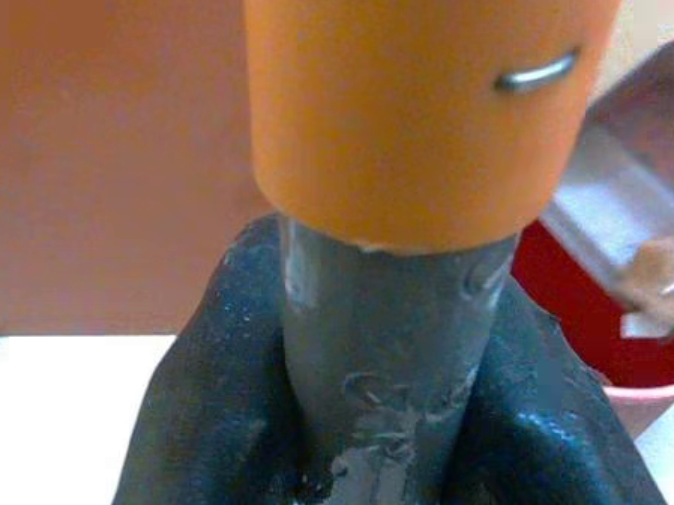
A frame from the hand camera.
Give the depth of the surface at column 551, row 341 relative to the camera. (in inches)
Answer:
2.7 in
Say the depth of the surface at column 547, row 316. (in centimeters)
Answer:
7.2 cm
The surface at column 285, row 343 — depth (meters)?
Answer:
0.063 m
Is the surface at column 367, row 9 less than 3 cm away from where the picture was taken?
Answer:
no
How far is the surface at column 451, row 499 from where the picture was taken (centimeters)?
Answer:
7.3 cm
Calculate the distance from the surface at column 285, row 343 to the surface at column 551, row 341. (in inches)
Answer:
1.1 in
